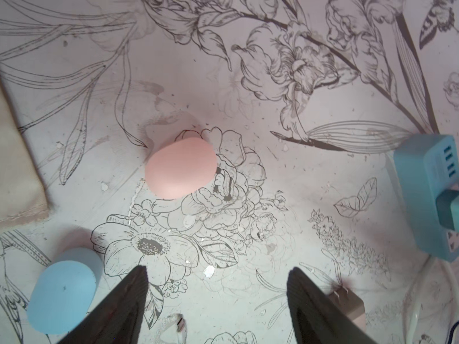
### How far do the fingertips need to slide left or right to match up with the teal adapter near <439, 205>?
25.6 cm right.

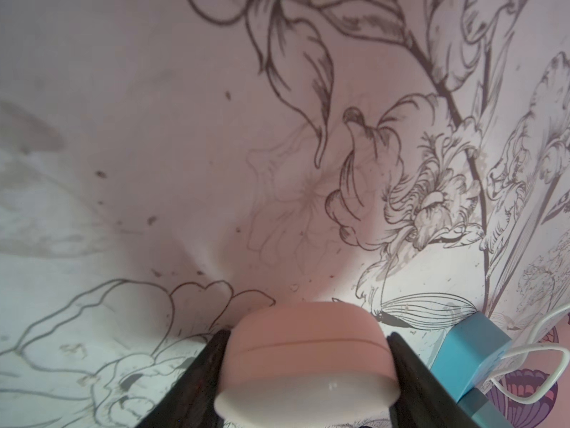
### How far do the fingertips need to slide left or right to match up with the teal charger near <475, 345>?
14.4 cm right.

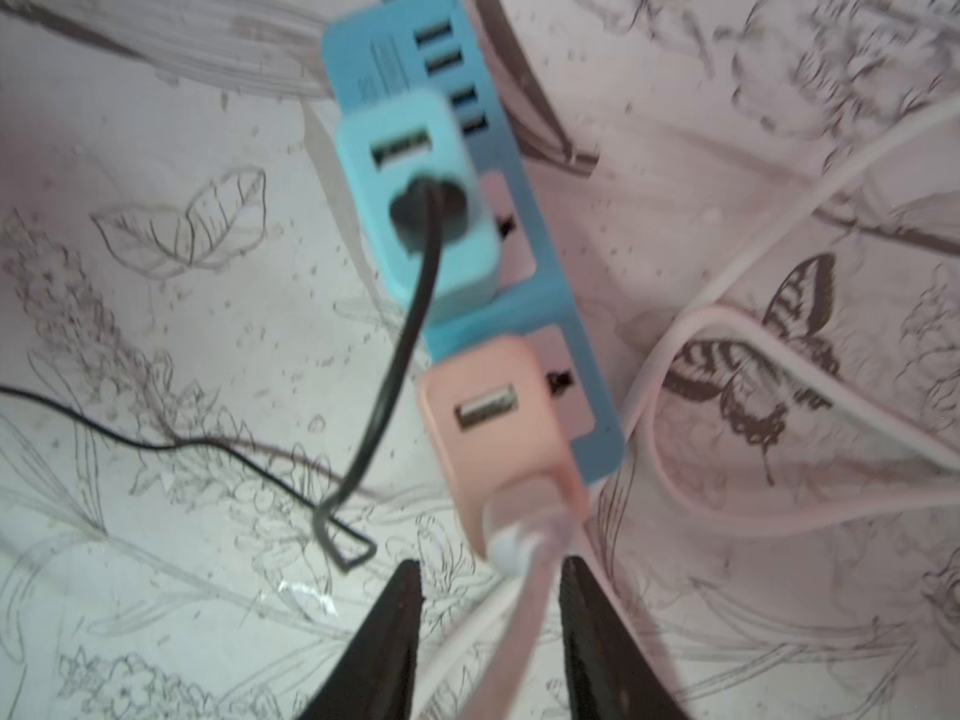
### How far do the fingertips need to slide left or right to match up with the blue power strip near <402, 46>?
3.0 cm left.

